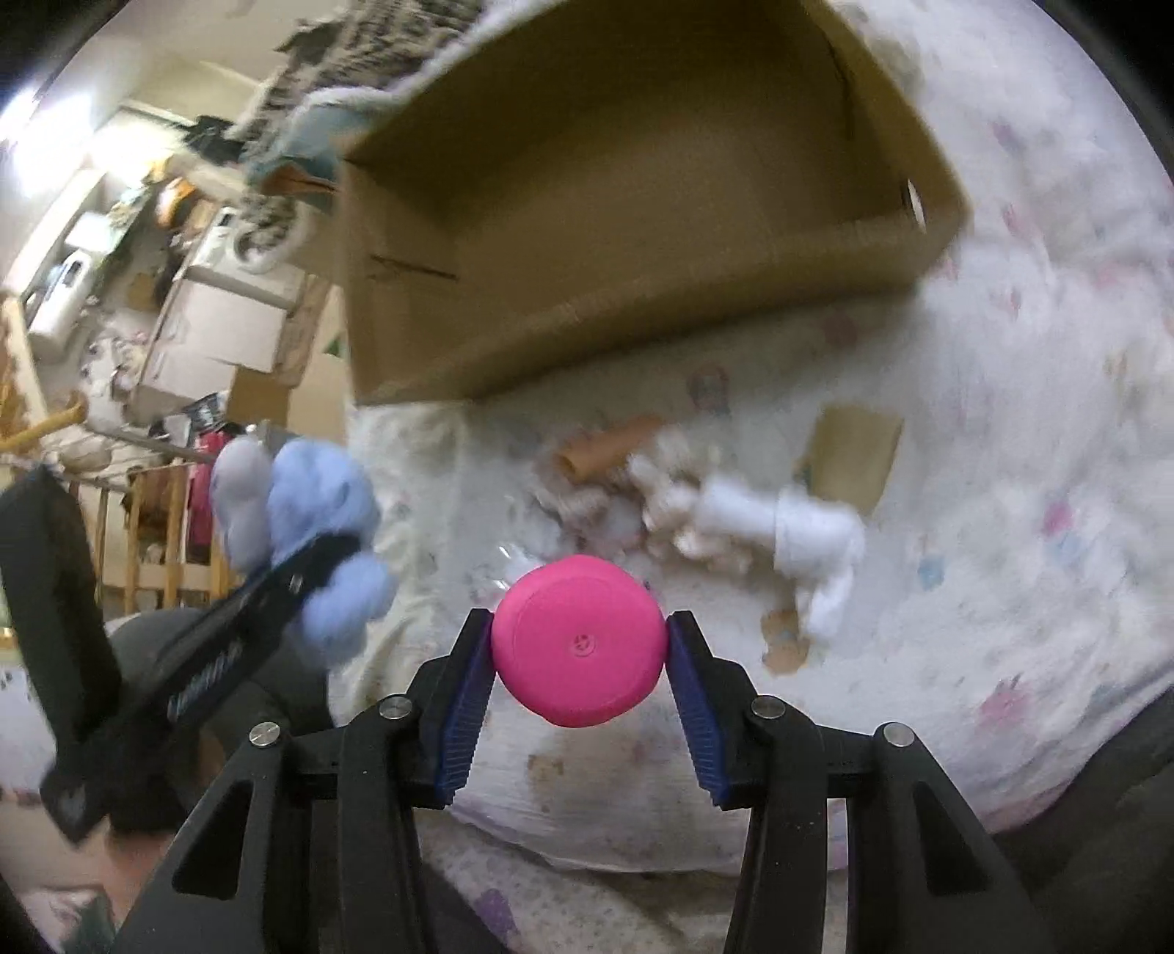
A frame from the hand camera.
Input: Is it false that the cardboard tube at x=585, y=459 is closer to the camera than the pink round toy at x=580, y=637?
Output: yes
Input: If the image is covered over from the top downward, is the cardboard tube at x=585, y=459 hidden before the pink round toy at x=580, y=637?
Output: yes
